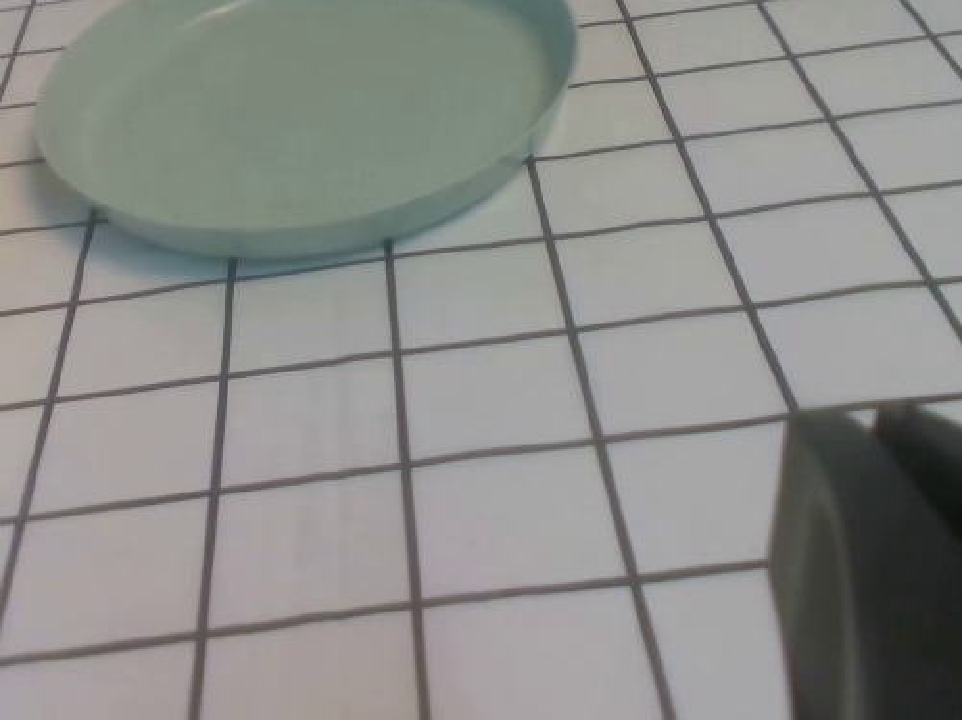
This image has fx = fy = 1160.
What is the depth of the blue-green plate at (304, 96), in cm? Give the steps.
Actual size: about 18.3 cm
Opposite edges: (36, 133), (573, 62)
Size in the image = sqrt((573 - 36)^2 + (133 - 62)^2) = 542 px
Distance = focal length * actual size / size in the image = 1160 * 18.3 / 542 = 39.2 cm
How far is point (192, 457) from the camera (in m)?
0.305
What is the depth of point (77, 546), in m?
0.288
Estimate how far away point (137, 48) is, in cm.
44.6
